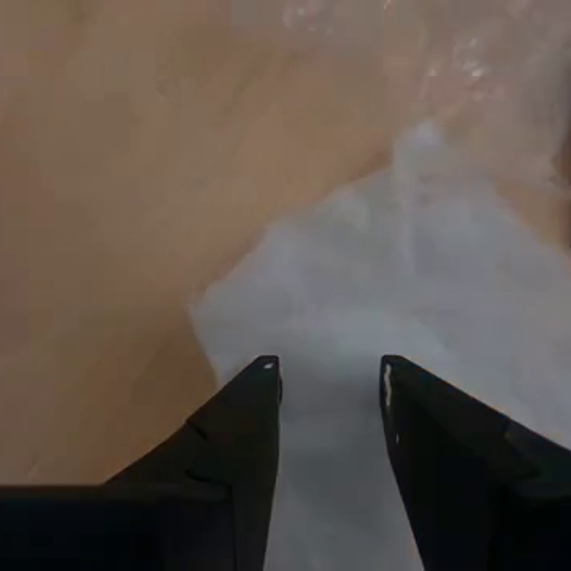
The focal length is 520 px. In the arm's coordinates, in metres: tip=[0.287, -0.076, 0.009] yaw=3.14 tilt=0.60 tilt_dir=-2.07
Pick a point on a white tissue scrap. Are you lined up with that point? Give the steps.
White tissue scrap: at (411, 302)
Going straight down, the gripper lands at: (325, 380)
Offset right in the image ≈ 0.021 m
Offset up in the image ≈ 0.018 m
Image right, in the arm's axes = (cos(yaw), sin(yaw)) = (cos(3.14), sin(3.14)) = (-1.000, 0.002)
Image up, in the arm's axes = (-sin(yaw), cos(yaw)) = (-0.002, -1.000)
Move = offset right × image right + offset up × image up = 0.021 × (-1.000, 0.002) + 0.018 × (-0.002, -1.000) = (-0.021, -0.018) m
Goal = tip + move = (0.287, -0.076) + (-0.021, -0.018) = (0.266, -0.094) m
Distance to move = √((-0.021)² + (-0.018)²) = 0.028 m
Lined up (within 0.02 m)? 0.028 ≥ 0.02, so no
